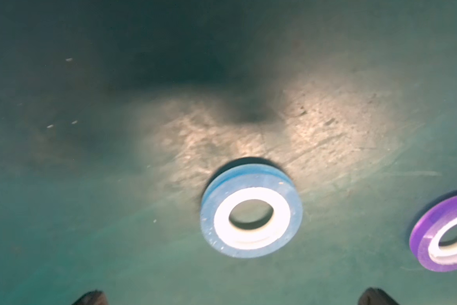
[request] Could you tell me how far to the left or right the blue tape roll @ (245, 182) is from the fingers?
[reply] 0.4 centimetres to the right
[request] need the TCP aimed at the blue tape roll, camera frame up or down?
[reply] up
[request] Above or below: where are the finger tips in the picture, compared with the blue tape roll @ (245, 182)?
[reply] below
